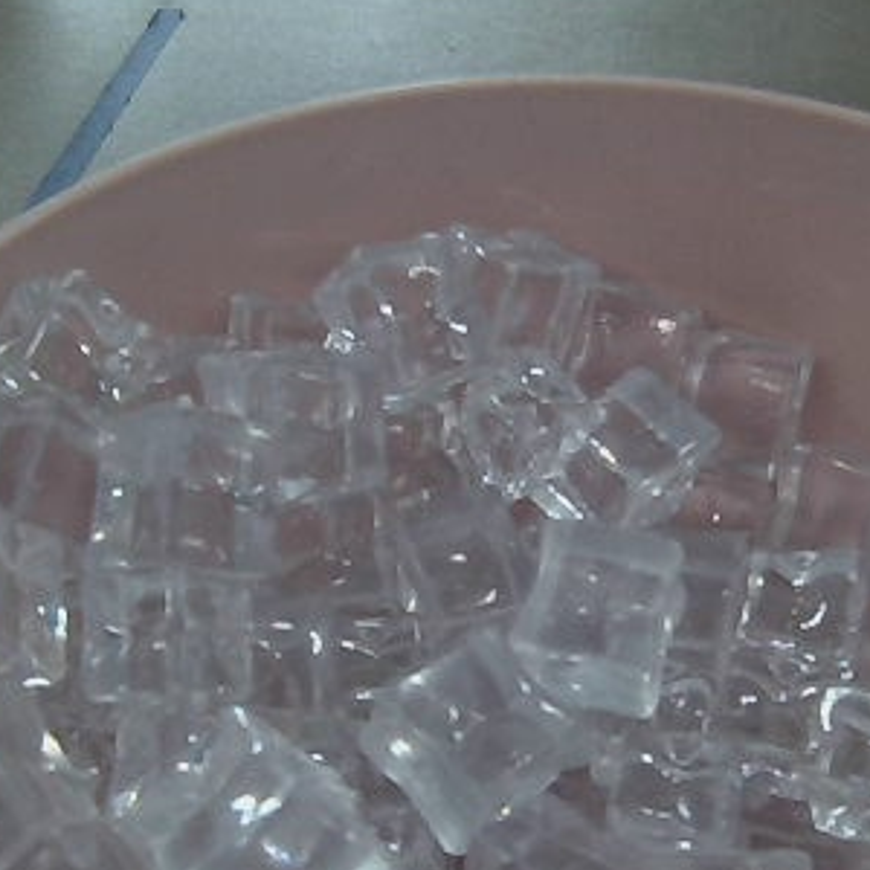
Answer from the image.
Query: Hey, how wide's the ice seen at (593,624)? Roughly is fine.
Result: Close to 2 cm.
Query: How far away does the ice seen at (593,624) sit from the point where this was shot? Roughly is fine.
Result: About 20 cm from the camera.
